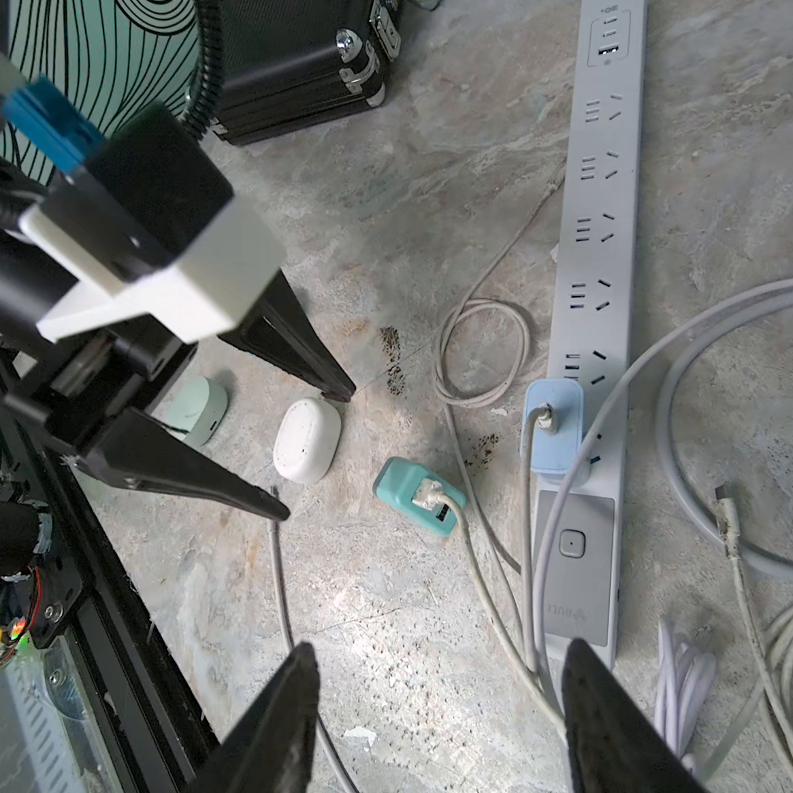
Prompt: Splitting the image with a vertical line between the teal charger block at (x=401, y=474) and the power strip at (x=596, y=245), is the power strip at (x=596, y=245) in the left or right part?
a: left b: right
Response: b: right

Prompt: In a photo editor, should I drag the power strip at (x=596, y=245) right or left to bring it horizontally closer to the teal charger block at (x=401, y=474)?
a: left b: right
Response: a: left

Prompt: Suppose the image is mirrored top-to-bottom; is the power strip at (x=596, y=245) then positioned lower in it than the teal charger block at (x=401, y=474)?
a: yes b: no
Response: a: yes

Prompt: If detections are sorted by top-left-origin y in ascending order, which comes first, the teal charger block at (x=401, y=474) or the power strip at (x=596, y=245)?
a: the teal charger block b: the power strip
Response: b: the power strip

